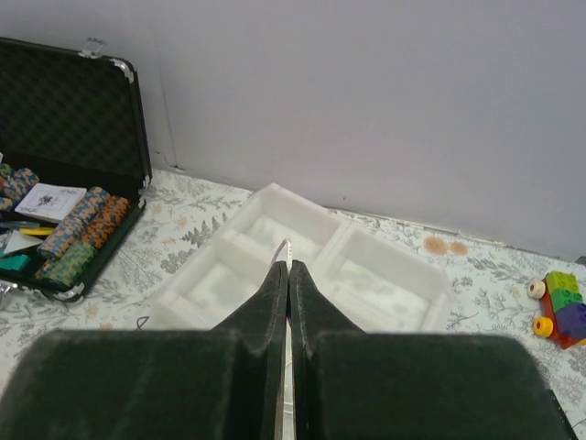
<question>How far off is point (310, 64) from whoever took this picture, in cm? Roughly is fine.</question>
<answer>50cm</answer>
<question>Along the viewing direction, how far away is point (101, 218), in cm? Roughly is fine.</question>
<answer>56cm</answer>
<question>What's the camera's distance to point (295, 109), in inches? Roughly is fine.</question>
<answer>22in</answer>
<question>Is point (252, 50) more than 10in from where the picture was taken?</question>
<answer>yes</answer>
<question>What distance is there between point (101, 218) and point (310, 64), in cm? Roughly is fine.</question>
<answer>40cm</answer>
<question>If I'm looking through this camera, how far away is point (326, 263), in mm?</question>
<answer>488mm</answer>
